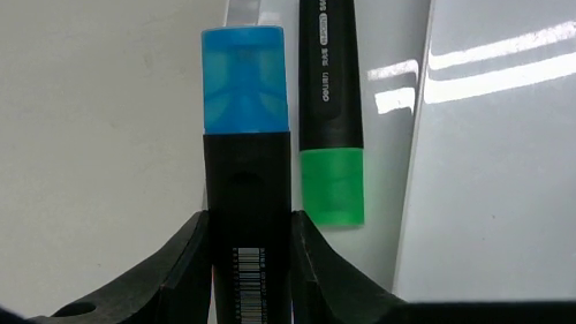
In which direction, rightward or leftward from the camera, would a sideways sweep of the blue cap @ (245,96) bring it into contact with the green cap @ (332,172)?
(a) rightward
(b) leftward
a
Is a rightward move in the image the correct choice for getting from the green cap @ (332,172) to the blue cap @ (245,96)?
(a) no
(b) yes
a
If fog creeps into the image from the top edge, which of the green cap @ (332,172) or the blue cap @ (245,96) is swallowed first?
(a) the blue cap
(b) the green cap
a
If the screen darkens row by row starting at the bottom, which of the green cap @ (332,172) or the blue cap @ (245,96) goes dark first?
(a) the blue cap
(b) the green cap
b
